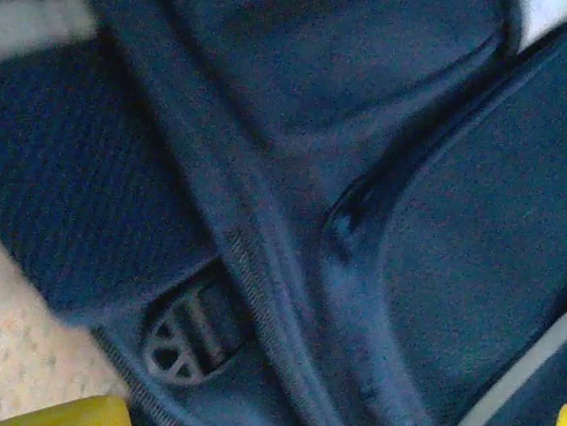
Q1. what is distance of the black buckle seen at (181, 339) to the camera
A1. 16.3 cm, roughly.

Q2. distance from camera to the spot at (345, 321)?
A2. The spot at (345, 321) sits about 17.6 cm away.

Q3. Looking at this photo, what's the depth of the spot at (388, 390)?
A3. Maybe 17.1 cm.

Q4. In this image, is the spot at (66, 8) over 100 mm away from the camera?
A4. yes

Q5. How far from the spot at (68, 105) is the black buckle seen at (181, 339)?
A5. That's roughly 7.4 cm.

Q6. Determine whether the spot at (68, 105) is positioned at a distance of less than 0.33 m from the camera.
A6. yes

